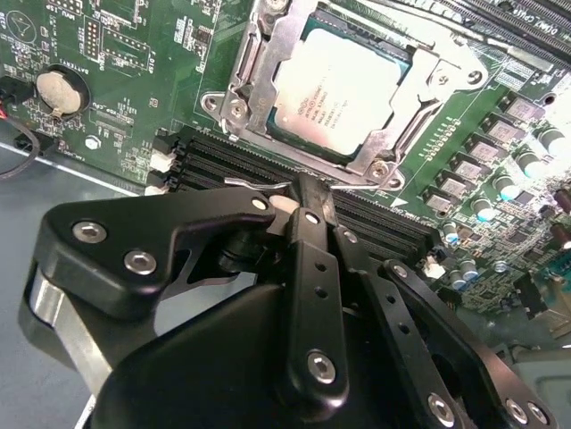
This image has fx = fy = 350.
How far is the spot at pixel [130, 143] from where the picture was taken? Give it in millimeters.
180 mm
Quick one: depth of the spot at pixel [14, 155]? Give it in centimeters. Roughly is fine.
18 cm
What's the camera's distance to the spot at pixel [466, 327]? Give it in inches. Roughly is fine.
4 in
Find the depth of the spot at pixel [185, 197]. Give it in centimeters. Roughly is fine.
10 cm
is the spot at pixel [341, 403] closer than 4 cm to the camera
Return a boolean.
False
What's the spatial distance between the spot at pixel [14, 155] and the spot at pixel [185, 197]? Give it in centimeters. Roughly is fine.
14 cm
